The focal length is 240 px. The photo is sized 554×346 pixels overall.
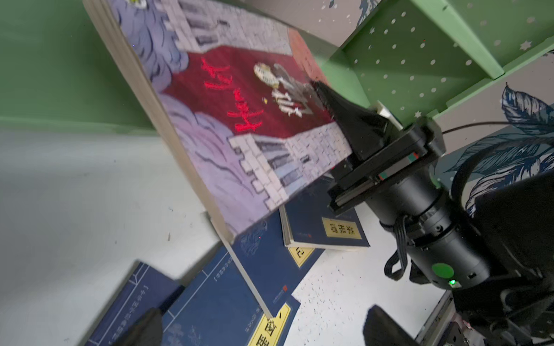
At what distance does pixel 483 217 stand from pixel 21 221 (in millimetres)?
376

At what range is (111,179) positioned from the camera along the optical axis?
0.249 meters

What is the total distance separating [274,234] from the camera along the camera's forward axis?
327mm

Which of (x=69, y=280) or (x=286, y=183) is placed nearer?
(x=286, y=183)

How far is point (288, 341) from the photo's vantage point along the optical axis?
0.293 meters

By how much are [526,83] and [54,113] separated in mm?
819

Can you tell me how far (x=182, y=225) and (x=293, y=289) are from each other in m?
0.161

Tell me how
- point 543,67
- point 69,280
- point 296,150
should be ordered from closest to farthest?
point 296,150
point 69,280
point 543,67

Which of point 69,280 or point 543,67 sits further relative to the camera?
point 543,67

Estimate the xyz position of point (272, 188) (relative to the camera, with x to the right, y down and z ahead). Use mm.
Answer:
(-2, 7, 119)

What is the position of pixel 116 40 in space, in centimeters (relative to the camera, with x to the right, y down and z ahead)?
(-7.0, -5.4, 10.2)

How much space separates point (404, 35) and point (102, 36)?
1.366 feet

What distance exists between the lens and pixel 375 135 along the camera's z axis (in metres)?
0.190

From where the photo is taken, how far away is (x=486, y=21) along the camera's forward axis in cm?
31.7

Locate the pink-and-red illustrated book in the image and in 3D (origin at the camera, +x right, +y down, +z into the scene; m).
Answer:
(236, 103), at (-0.022, -0.036, 0.131)

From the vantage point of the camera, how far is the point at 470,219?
204 millimetres

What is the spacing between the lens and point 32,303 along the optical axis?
176mm

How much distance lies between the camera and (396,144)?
180mm
